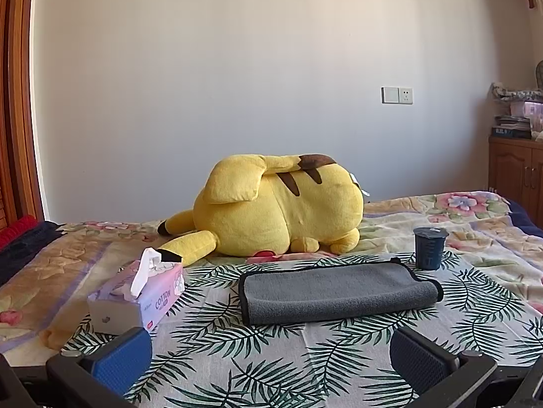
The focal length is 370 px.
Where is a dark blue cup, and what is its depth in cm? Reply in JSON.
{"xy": [429, 239], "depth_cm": 58.5}
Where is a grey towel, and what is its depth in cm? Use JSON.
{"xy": [357, 289], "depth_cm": 52.2}
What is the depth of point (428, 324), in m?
0.430
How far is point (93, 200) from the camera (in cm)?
167.1
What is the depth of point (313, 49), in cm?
152.4
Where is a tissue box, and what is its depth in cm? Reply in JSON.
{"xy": [116, 311], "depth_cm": 42.4}
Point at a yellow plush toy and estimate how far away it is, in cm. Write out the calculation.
Pixel: (279, 203)
Endpoints: (256, 155), (263, 250)
Span in pixels = sqrt((263 - 256)^2 + (250 - 155)^2) = 95 px
True span ≈ 20.0 cm
Distance = focal length * true span / span in pixels = 370 * 20.0 / 95 = 77.9 cm
